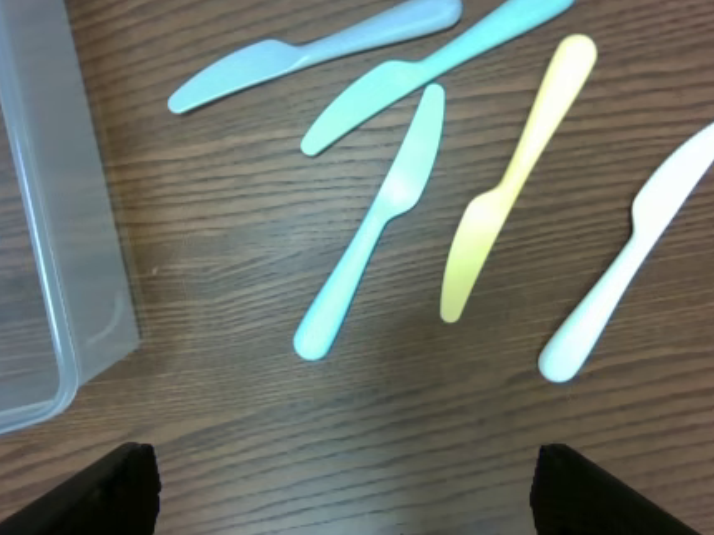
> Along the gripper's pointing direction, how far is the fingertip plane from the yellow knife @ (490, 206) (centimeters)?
22.0 centimeters
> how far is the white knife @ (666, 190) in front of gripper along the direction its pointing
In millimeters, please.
220 millimeters
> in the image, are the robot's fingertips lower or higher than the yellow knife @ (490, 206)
lower
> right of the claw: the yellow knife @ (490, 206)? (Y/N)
Y
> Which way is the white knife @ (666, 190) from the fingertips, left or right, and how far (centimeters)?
right 18.2 centimeters
